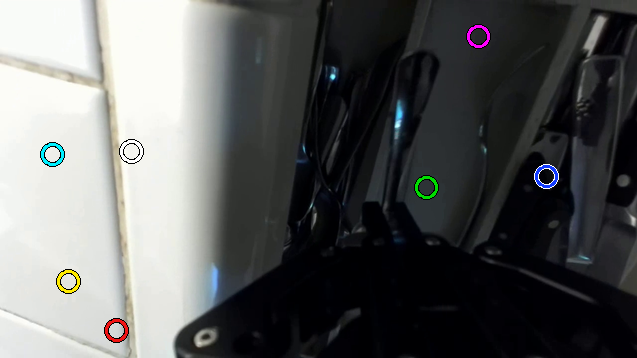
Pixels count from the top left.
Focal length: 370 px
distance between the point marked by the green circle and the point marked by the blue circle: 8.0 centimetres
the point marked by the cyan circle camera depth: 11.2 centimetres
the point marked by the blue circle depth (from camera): 20.3 centimetres
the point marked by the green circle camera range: 26.6 centimetres
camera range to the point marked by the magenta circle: 21.6 centimetres
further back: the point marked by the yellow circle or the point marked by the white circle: the point marked by the yellow circle
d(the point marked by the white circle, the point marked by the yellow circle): 6.8 centimetres
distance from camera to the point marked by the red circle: 13.8 centimetres
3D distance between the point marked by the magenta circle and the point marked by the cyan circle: 21.9 centimetres
